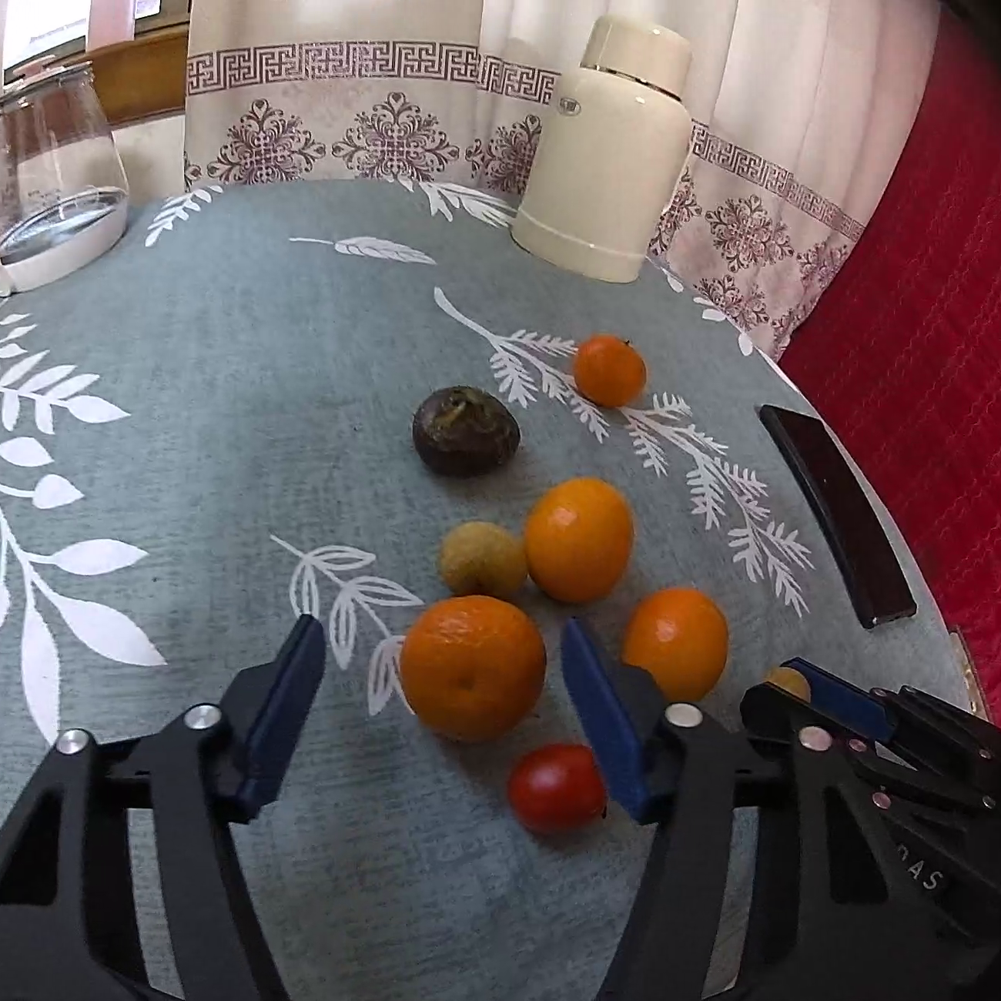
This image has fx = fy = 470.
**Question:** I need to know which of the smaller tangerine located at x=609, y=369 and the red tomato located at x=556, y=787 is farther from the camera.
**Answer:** the smaller tangerine

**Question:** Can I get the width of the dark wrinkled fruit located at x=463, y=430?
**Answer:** 4.3 cm

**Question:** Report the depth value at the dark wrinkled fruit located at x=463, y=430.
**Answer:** 17.6 cm

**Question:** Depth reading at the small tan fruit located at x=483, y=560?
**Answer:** 14.4 cm

